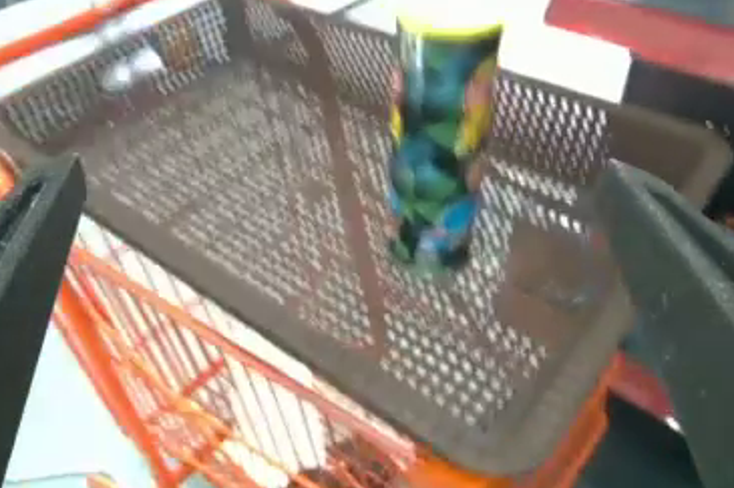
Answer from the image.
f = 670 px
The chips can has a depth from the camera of 43.1 cm.
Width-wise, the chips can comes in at 5.6 cm.
